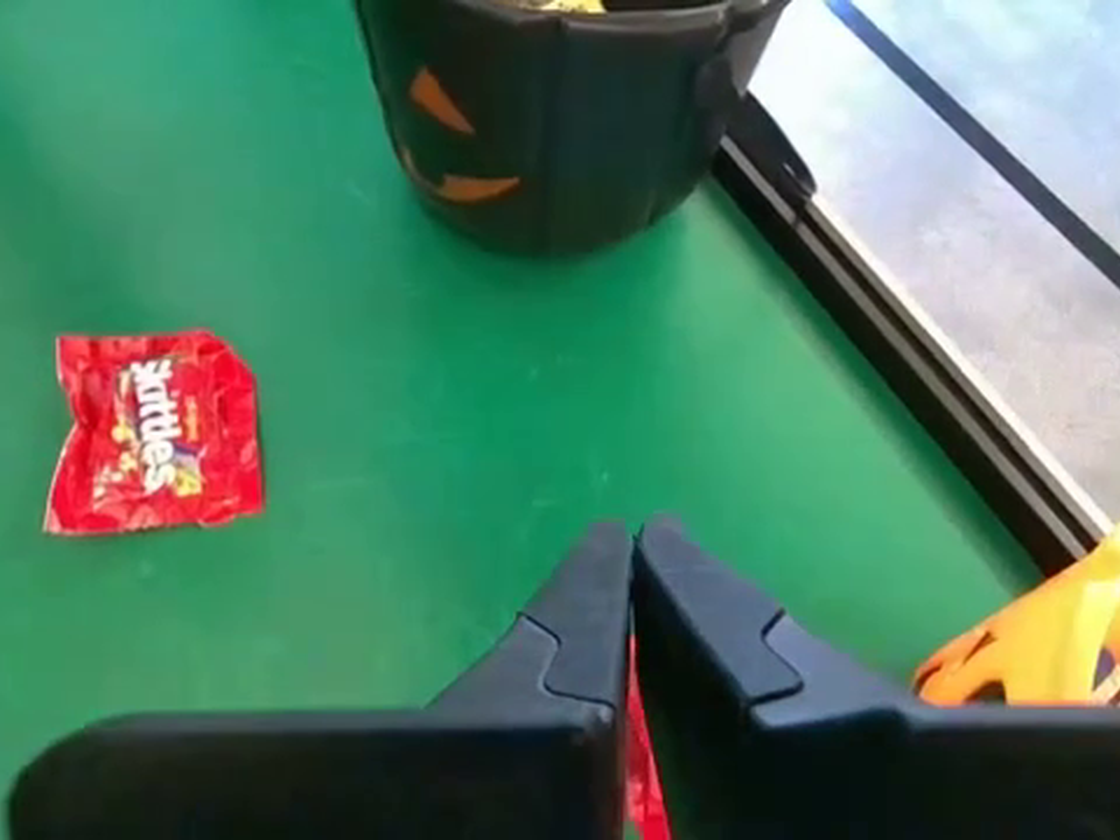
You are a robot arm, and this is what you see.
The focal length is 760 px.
What's the minimum gripper opening that fits around the glossy red candy packet at pixel (159, 458)?
Answer: 6.8 centimeters.
Find the distance between the glossy red candy packet at pixel (159, 458) and the black bucket at pixel (558, 113).
Answer: 19.4 centimeters.
Estimate the distance from the camera to the glossy red candy packet at pixel (159, 458).
Answer: 28.5 centimeters.
